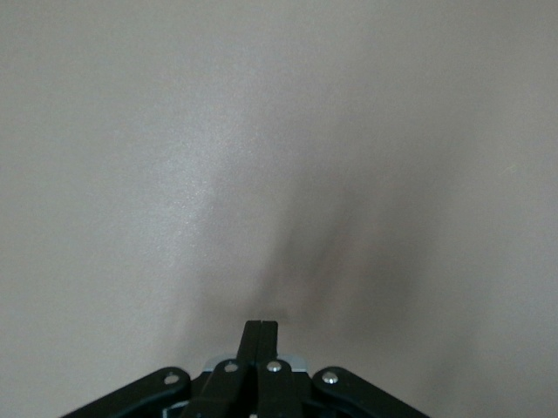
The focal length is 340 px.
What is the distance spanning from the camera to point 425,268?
184 millimetres

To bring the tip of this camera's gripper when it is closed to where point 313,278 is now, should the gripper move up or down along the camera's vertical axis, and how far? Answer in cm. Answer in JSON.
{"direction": "up", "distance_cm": 2.7}

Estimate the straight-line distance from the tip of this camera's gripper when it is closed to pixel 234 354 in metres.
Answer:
0.02

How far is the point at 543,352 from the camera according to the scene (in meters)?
0.19

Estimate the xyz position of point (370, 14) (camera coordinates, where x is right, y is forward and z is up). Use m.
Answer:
(0.048, 0.179, 0.106)

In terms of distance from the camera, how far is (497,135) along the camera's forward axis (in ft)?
0.60

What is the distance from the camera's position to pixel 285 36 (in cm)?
17.8

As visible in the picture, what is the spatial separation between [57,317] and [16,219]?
2.20 inches

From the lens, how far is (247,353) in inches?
5.13

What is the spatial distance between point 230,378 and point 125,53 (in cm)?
16.5

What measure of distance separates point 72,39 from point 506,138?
0.779 feet

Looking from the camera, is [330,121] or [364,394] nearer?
[364,394]

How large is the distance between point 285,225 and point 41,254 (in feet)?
0.42

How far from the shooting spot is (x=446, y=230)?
0.605ft

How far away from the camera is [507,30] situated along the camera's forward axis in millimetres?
183

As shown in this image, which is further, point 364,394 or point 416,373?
point 416,373

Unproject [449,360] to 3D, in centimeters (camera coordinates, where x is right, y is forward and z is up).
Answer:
(9.3, 18.6, -8.3)

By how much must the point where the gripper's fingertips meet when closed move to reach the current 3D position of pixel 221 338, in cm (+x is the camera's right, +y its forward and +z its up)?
(-2.2, 1.7, -0.5)

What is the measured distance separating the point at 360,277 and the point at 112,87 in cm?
16.5

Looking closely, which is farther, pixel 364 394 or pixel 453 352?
pixel 453 352

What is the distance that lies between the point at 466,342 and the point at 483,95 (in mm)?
137

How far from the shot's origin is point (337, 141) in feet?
0.59

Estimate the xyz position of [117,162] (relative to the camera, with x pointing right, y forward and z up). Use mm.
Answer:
(-86, 176, 26)

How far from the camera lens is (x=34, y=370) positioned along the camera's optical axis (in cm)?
17.8

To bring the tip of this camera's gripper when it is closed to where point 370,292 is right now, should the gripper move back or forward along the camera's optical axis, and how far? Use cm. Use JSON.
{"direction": "forward", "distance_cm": 1.9}
